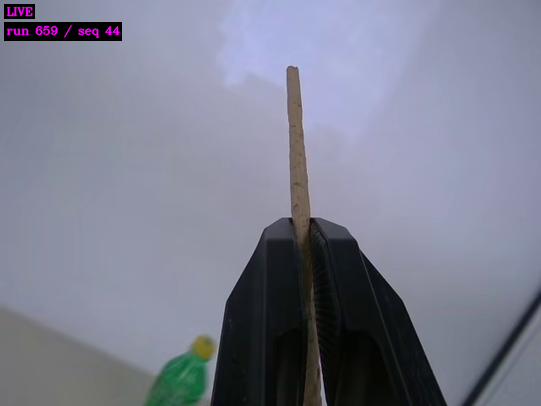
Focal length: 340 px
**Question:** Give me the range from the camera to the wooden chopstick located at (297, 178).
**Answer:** around 10.8 cm

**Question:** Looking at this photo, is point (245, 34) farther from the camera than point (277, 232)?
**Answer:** yes

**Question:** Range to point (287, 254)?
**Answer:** around 7.3 cm

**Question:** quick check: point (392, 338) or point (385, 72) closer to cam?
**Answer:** point (392, 338)

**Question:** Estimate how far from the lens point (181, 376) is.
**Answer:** around 43.6 cm

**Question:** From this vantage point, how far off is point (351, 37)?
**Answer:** around 53.0 cm

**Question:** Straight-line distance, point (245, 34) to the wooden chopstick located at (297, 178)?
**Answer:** around 49.7 cm

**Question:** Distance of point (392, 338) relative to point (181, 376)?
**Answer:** around 44.9 cm

